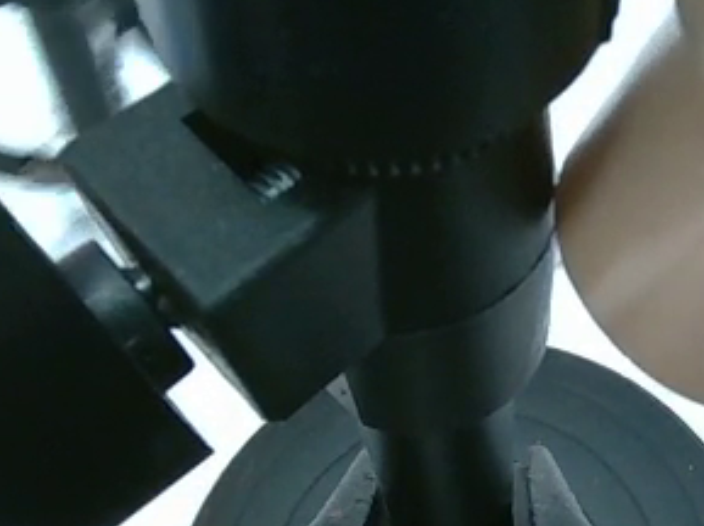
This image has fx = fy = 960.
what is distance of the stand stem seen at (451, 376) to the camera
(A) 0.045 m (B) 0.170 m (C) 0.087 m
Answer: C
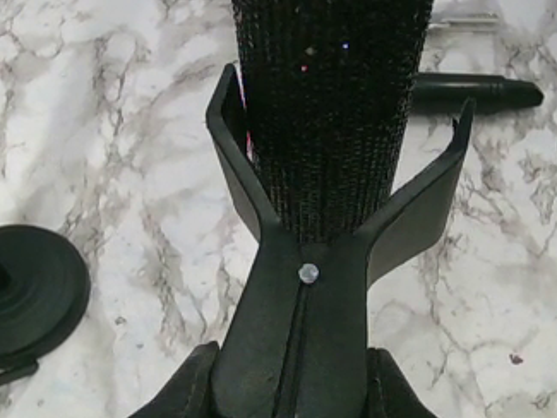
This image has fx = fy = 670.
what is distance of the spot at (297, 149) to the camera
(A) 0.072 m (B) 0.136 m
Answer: B
